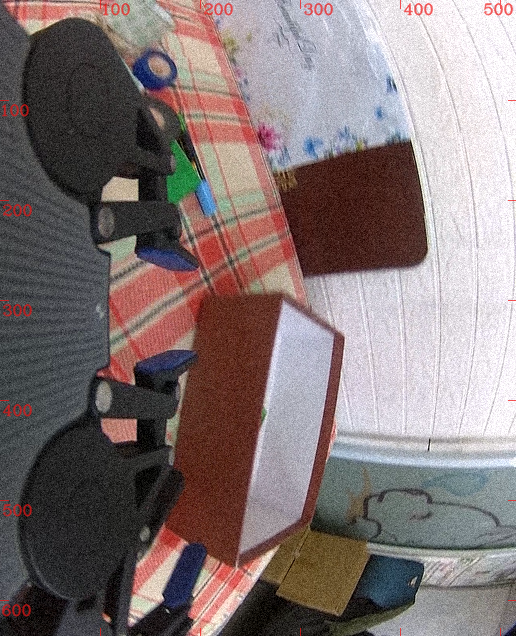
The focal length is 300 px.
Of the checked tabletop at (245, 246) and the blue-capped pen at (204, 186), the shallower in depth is the blue-capped pen.
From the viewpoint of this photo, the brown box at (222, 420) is 26.2 centimetres away.
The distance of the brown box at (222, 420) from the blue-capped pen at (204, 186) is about 25.6 centimetres.
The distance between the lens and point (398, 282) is 50.1 centimetres.
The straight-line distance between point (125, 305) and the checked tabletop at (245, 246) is 20.1 centimetres.
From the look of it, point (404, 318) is 53.1 centimetres from the camera.
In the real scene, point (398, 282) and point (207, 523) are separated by 48.3 centimetres, point to point.
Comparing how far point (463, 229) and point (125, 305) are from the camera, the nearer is point (125, 305).
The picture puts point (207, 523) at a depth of 23.3 centimetres.
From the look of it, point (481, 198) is 35.3 centimetres from the camera.
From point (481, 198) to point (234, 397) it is 46.7 centimetres.
